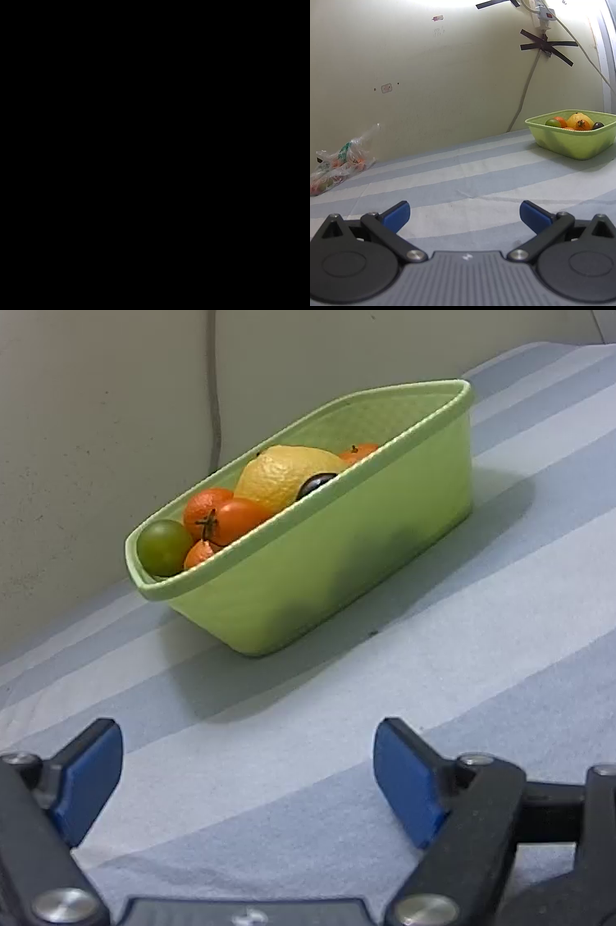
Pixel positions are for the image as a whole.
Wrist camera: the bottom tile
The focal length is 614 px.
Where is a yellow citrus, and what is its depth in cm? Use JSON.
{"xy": [284, 473], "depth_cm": 27.0}
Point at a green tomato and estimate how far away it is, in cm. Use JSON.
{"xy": [162, 546], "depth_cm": 29.1}
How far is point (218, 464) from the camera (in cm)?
52.0
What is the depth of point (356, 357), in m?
0.487
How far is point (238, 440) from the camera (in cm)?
51.3
